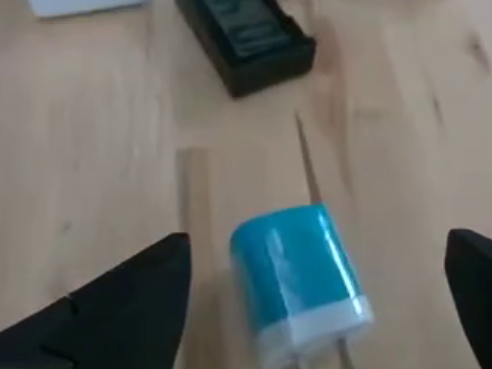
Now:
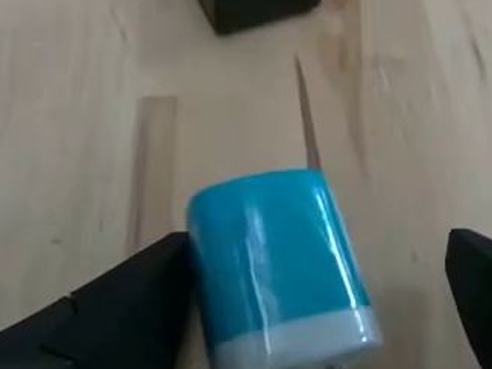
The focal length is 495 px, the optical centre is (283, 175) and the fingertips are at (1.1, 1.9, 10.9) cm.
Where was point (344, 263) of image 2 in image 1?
[344, 267]
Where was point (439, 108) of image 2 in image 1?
[409, 149]
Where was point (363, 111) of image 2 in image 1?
[350, 153]
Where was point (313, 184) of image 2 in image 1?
[319, 215]
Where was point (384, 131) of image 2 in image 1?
[367, 168]
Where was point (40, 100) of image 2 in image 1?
[99, 156]
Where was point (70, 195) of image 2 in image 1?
[132, 228]
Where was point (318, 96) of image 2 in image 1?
[315, 143]
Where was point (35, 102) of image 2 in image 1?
[96, 157]
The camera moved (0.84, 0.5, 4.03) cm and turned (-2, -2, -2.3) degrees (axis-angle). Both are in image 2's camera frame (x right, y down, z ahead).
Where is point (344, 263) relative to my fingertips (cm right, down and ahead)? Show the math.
Same point in image 1: (344, 267)
Lens distortion: small
With the camera's turn undone = (344, 267) rotated by (2, 2, 2.3) degrees = (358, 252)
Parallax in x = 358 − 344 = 14 px
Pixels from centre = 358 − 283 = 75 px
Depth = (focal length × move right − pixels from centre × move ahead) ÷ parallax = (495 × 0.84 − 75 × 4.03) ÷ 14 = (415.8 − 302.25) ÷ 14 = 113.55 ÷ 14 = 8.1 cm
Right of the camera = (x − centre x) × depth ÷ focal length = (344 − 283) × 8.1 ÷ 495 = 1.0 cm
Down from the camera = (y − centre y) × depth ÷ focal length = (263 − 175) × 8.1 ÷ 495 = 1.4 cm
From the fingertips = (right, down, depth) − fingertips = (1.0, 1.4, 8.1) − (1.1, 1.9, 10.9) = (-0.1, -0.5, -2.8) cm
If I closed now, would that point be between the fingertips? maybe
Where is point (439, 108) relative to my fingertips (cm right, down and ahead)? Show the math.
Same point in image 1: (409, 149)
Lens distortion: small
With the camera's turn undone = (409, 149) rotated by (2, 2, 2.3) degrees = (429, 137)
Parallax in y = 137 − 108 = 29 px
Pixels from centre = 137 − 175 = -38 px
Depth = (focal length × move down − pixels from centre × move ahead) ÷ parallax = (495 × 0.5 − (-38) × 4.03) ÷ 29 = (247.5 − (-153.14)) ÷ 29 = 400.64 ÷ 29 = 13.8 cm
Right of the camera = (x − centre x) × depth ÷ focal length = (439 − 283) × 13.8 ÷ 495 = 4.3 cm
Down from the camera = (y − centre y) × depth ÷ focal length = (108 − 175) × 13.8 ÷ 495 = -1.9 cm
From the fingertips = (right, down, depth) − fingertips = (4.3, -1.9, 13.8) − (1.1, 1.9, 10.9) = (3.2, -3.8, 2.9) cm
If I closed now, would that point be between the fingertips? no
